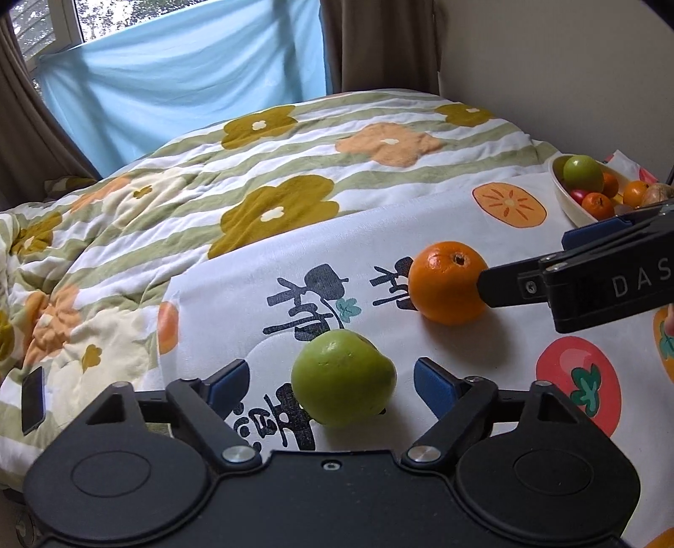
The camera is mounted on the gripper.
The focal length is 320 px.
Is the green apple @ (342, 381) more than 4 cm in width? Yep.
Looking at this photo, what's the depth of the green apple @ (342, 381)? Somewhere near 14.0 cm.
